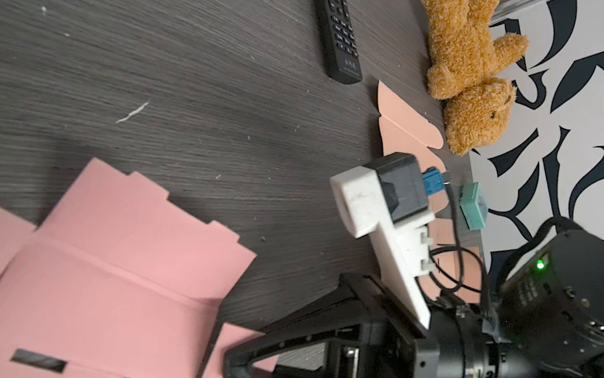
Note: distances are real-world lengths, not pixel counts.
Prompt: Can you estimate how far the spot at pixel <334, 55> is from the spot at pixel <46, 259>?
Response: Around 278 mm.

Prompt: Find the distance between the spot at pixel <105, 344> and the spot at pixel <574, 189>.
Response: About 786 mm apart.

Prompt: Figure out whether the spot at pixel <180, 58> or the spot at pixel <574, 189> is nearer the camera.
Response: It looks like the spot at pixel <180, 58> is nearer.

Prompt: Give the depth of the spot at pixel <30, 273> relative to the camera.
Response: Estimated at 185 mm.

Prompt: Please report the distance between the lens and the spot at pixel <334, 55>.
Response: Roughly 375 mm from the viewpoint.

